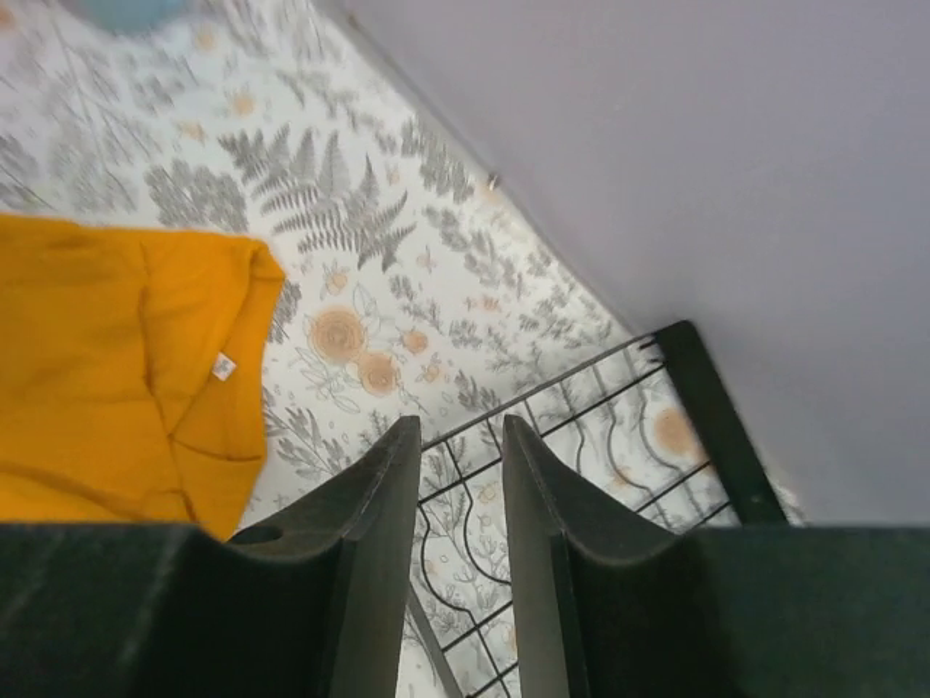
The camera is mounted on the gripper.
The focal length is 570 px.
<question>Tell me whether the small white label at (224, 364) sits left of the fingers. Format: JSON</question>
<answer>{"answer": true}</answer>
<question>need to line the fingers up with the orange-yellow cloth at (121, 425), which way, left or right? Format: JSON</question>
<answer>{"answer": "left"}</answer>
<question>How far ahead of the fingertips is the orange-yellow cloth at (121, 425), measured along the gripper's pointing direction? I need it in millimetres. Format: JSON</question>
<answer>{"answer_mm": 114}</answer>
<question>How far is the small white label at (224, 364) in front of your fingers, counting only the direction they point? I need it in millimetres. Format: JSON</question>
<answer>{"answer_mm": 160}</answer>
